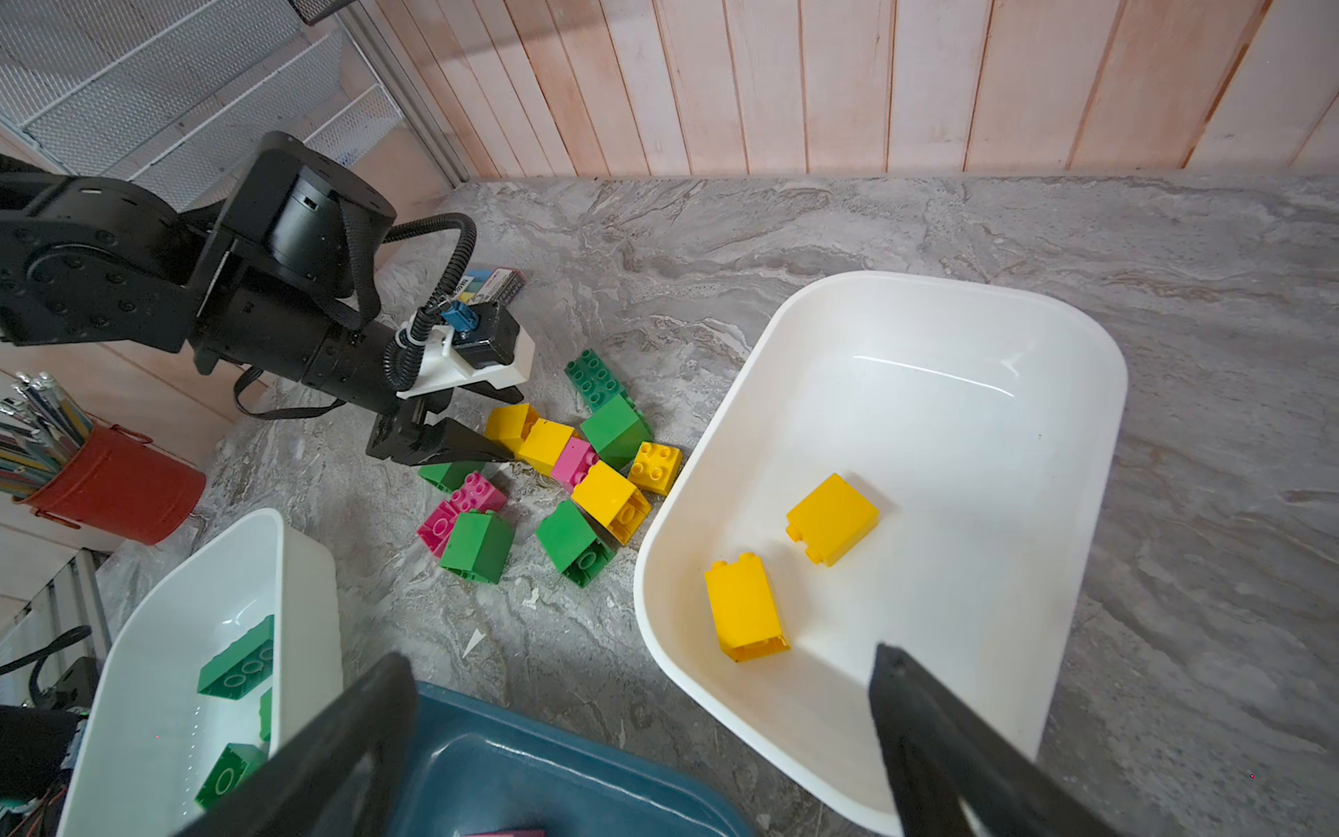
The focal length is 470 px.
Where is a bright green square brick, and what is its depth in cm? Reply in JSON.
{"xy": [481, 536], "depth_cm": 33.4}
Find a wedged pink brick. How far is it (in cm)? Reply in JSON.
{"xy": [579, 455], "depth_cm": 34.1}
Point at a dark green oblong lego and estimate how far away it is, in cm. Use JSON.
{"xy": [239, 667], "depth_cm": 35.6}
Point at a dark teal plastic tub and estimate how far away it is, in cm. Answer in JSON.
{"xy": [499, 771], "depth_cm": 27.1}
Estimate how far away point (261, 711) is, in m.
0.34
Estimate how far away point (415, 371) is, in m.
0.29
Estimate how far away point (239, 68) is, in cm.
58.4
